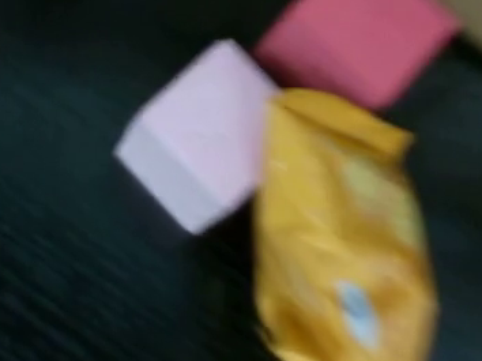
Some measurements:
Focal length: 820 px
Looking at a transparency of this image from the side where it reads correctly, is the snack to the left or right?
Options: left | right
right
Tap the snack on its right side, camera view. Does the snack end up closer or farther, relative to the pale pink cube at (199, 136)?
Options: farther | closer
closer
